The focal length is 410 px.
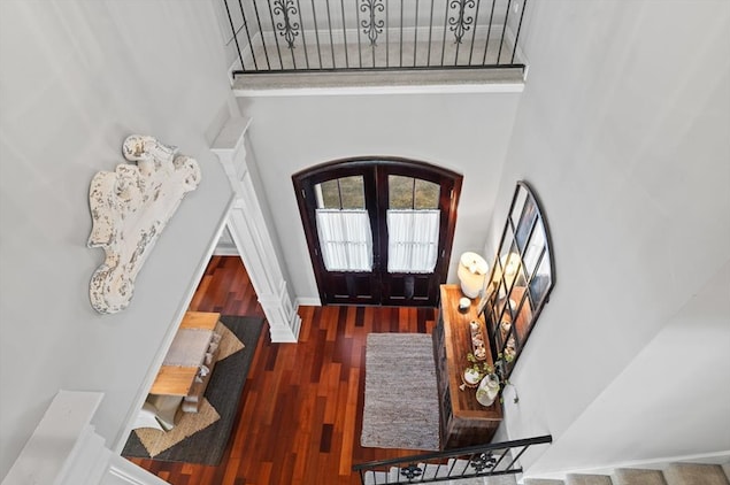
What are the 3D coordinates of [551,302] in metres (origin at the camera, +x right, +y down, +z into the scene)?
(1.27, 0.41, 2.82)

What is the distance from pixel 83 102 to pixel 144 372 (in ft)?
5.10

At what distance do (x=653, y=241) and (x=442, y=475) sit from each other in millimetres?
3283

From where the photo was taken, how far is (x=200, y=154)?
121 inches

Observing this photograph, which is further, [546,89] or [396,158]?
[396,158]

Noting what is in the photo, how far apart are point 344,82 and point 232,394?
3.77 metres

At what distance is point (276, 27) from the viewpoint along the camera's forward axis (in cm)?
394

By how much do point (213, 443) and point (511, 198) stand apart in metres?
4.07

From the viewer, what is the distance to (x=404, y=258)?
202 inches

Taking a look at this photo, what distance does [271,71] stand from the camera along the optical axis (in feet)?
11.7

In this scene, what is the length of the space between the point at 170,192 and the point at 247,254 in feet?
5.91

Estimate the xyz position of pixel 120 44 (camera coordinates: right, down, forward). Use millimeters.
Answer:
(-1308, -1060, 2213)

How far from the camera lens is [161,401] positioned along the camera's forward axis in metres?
4.61

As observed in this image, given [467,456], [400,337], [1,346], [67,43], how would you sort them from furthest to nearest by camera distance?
[400,337]
[467,456]
[67,43]
[1,346]

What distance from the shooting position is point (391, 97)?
3584 millimetres

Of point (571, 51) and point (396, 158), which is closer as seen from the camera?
point (571, 51)

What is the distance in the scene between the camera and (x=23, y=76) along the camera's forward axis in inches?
66.3

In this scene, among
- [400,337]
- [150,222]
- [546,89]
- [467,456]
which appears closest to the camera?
[150,222]

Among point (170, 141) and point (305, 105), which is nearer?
point (170, 141)

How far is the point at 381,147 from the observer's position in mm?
4000

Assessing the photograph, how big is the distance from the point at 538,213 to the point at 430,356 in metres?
2.83

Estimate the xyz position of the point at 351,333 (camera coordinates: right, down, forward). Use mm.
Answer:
(-184, 1218, 5520)

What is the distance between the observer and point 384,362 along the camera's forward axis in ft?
17.0
